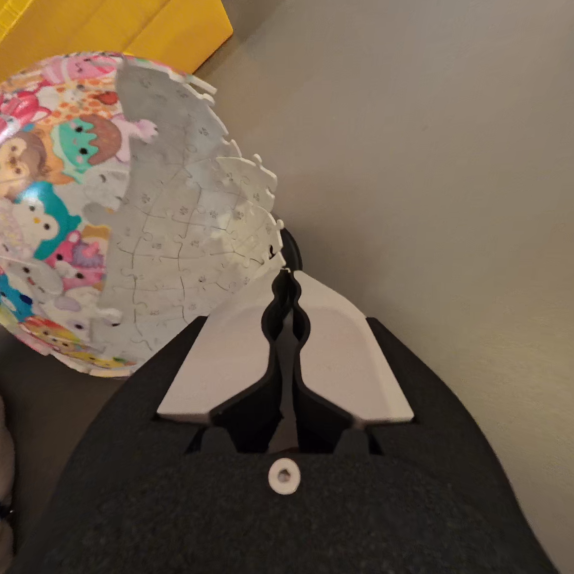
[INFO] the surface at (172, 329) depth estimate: 9.1 cm
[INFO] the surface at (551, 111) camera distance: 14.1 cm
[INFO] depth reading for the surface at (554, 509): 10.2 cm
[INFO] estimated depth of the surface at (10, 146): 6.3 cm
